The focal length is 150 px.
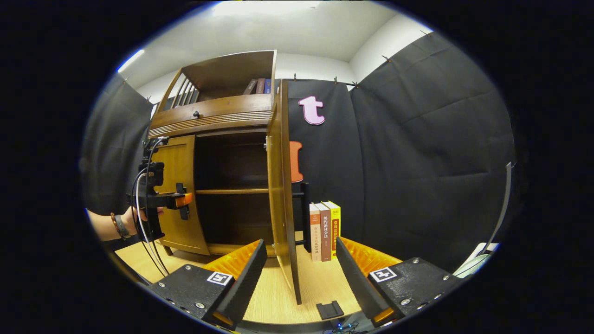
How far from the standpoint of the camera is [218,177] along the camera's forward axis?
0.743m

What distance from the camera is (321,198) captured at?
104.5cm

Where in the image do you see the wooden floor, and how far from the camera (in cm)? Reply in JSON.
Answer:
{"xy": [315, 283], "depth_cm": 38.8}

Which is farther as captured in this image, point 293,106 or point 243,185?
point 293,106

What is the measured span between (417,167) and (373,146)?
411 mm

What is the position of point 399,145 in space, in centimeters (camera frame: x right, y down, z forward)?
(63.2, -17.7, 76.4)

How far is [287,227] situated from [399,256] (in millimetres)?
966

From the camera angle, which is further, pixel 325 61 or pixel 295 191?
pixel 325 61

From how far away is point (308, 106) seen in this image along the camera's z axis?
43.13 inches

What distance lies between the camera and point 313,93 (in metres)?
1.133

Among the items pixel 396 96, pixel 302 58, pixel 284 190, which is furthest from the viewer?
pixel 302 58

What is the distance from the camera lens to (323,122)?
1.102 metres

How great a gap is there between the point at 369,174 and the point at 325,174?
1.115ft

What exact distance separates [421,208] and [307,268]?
68.3 centimetres

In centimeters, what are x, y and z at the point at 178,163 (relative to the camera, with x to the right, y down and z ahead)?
(-45.4, -3.3, 42.7)

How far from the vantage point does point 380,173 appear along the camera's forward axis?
924 millimetres

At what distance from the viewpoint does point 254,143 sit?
0.709m

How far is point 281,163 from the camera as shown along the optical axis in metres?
0.201
